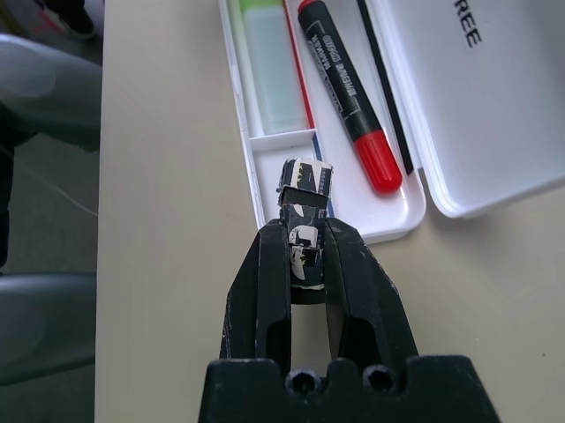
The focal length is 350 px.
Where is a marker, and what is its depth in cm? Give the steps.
Position in the image: (350, 99)
Edge pixels: (334, 103), (363, 89)
Span in pixels = √((363 - 334)² + (103 - 89)²) = 32 px
Real span ≈ 1.7 cm
Depth = focal length · real span / span in pixels = 350 · 1.7 / 32 = 18.6 cm
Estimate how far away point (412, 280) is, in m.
0.18
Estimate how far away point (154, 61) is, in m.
0.21
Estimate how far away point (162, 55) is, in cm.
20.7
